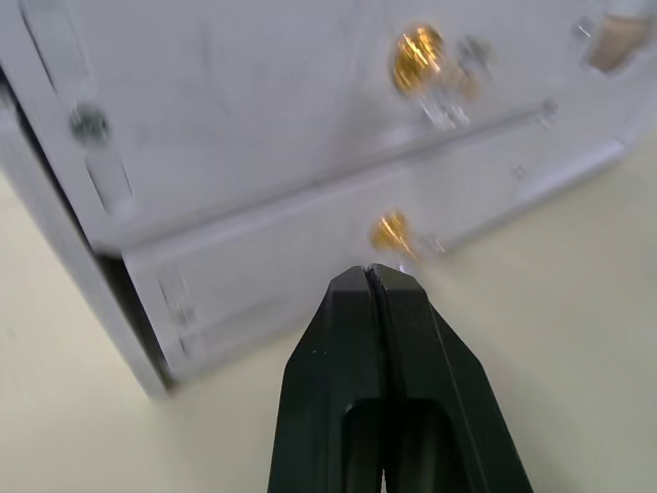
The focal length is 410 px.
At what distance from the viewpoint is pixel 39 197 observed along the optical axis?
71 mm

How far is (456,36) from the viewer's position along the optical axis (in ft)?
0.306

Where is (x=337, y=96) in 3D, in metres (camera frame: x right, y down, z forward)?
(0.002, -0.033, 0.089)

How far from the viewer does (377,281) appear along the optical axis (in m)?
0.082

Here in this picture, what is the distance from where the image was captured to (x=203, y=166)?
0.278ft

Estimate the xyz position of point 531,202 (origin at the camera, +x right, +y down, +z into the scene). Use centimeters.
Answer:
(10.2, -2.1, 20.2)

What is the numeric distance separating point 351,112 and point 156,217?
1.96 inches

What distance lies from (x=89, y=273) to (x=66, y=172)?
2.4cm

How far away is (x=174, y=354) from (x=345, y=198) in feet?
0.220

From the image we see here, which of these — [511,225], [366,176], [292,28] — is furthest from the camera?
[511,225]

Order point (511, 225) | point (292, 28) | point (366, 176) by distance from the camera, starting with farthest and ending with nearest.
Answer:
point (511, 225) > point (366, 176) > point (292, 28)

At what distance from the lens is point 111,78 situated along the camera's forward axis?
6.8 cm

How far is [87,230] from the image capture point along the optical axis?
7.9 cm

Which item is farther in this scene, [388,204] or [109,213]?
[388,204]

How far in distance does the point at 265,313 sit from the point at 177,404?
0.141 feet

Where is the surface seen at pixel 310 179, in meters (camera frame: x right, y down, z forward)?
(-0.005, -0.017, 0.102)

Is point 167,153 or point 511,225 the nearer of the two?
point 167,153

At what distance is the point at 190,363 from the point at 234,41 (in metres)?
0.094

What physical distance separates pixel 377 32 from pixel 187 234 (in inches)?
2.38

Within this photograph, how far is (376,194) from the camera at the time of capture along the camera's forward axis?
116mm

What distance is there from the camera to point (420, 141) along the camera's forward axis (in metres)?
0.111

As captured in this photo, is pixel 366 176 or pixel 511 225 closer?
pixel 366 176

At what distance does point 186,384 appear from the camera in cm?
13.4
